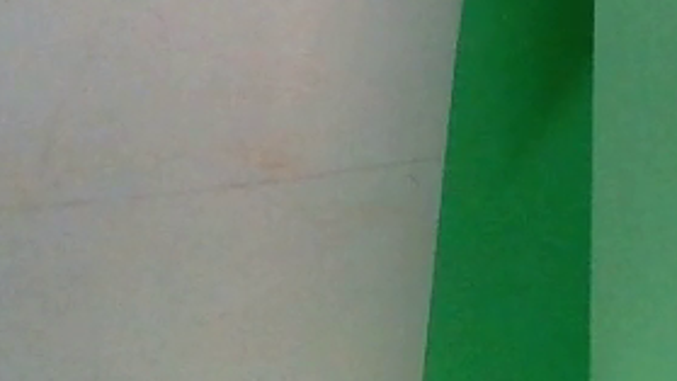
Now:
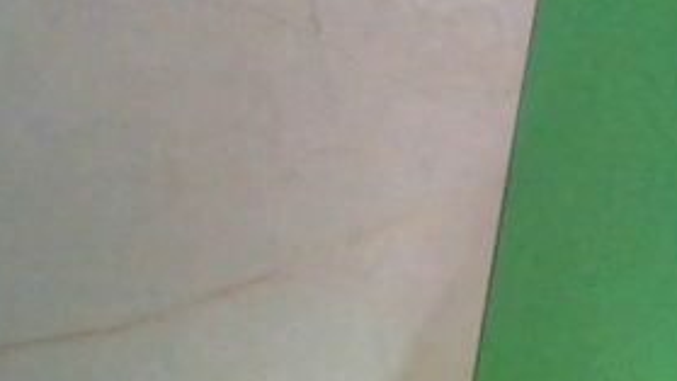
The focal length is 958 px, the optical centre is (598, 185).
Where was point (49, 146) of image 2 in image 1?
out of view
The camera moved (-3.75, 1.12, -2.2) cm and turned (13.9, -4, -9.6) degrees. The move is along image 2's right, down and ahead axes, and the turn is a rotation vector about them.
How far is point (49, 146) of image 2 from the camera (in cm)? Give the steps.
Same point in image 1: out of view, so can't triangulate
Depth: about 5.3 cm
